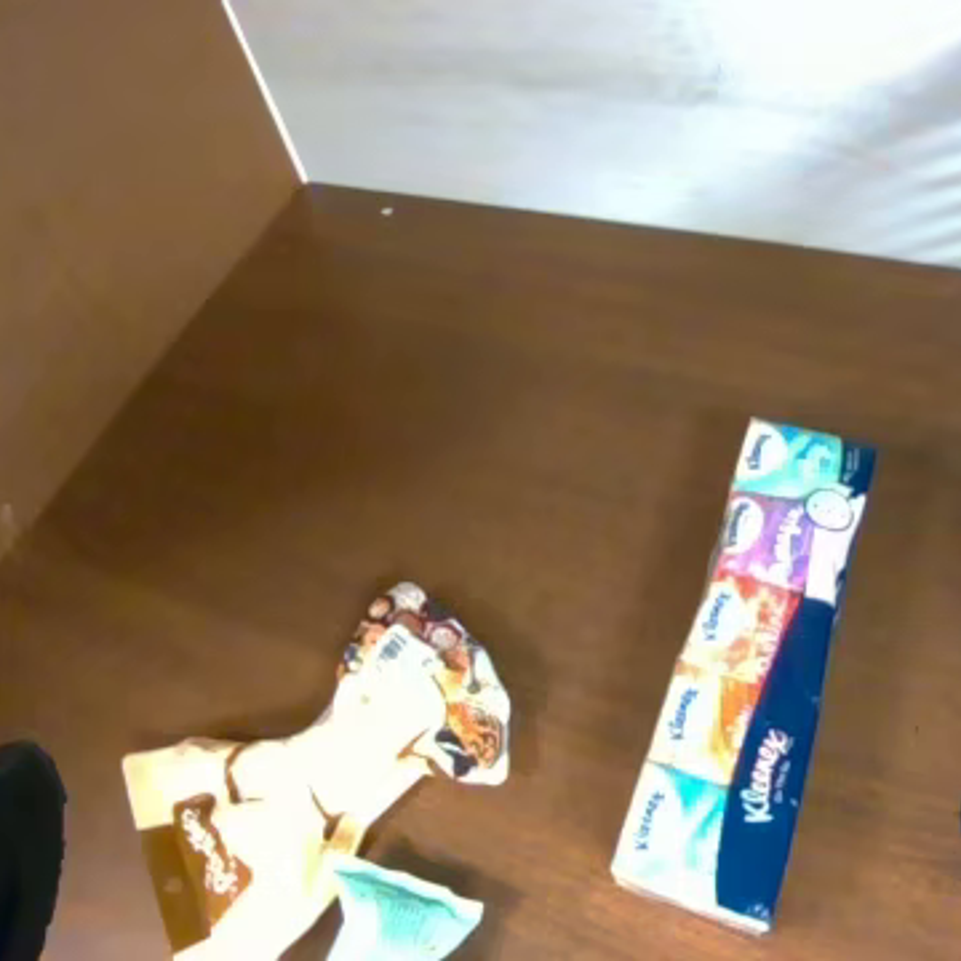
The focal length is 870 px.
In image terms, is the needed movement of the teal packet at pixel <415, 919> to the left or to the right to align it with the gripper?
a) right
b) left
a) right
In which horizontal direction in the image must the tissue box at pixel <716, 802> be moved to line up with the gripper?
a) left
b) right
a) left
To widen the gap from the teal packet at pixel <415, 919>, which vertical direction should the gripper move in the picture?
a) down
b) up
b) up
